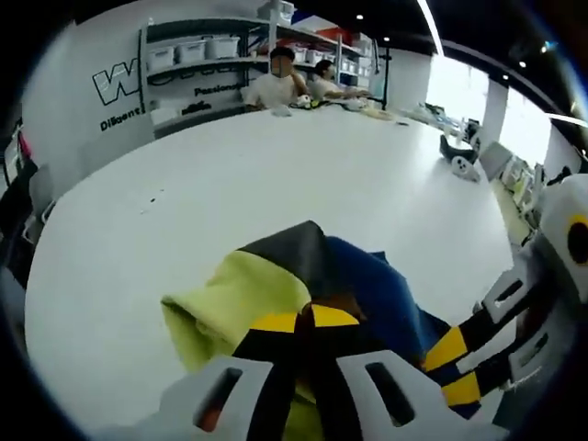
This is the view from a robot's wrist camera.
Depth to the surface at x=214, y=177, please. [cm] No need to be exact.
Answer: I'd say 34 cm.
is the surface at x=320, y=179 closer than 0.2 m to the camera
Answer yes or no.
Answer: No
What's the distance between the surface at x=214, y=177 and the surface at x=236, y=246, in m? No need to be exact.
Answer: About 0.19 m apart.
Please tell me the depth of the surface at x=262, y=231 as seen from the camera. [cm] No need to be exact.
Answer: Looks like 23 cm.
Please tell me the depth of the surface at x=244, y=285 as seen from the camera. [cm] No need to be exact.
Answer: It's about 14 cm away.
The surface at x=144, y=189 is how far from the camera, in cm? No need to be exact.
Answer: About 31 cm.
